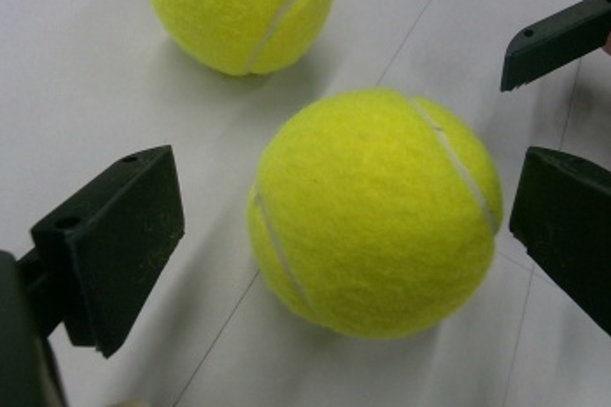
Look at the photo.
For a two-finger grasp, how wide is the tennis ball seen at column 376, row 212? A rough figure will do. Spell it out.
two inches
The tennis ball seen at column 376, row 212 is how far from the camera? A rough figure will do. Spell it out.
three inches
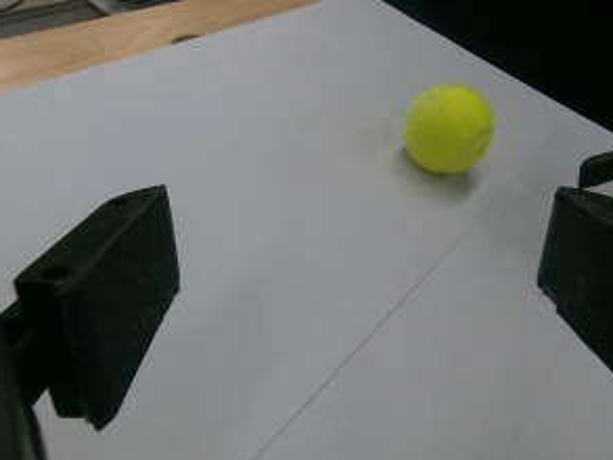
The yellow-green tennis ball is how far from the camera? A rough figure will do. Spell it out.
thirteen inches
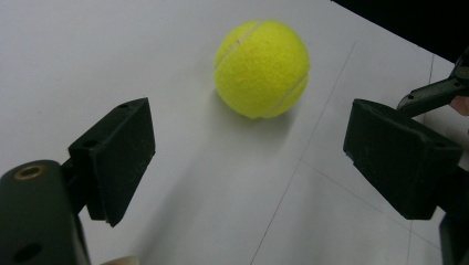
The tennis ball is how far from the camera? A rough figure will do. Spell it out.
five inches
